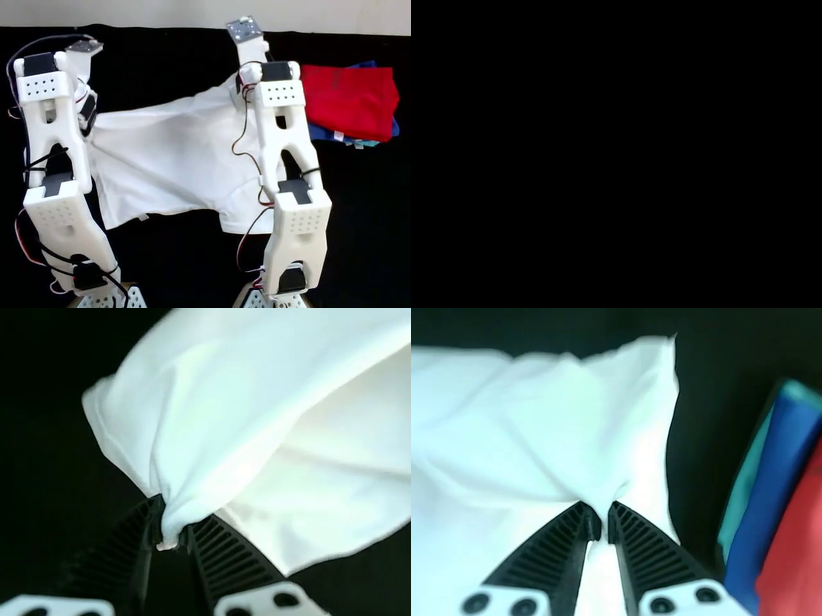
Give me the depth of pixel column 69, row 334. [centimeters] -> Pixel column 69, row 334 sits about 15.1 cm away.
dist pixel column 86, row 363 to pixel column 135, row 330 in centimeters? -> I'd say 2.9 cm.
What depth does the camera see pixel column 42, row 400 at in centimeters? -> I'd estimate 16.2 cm.
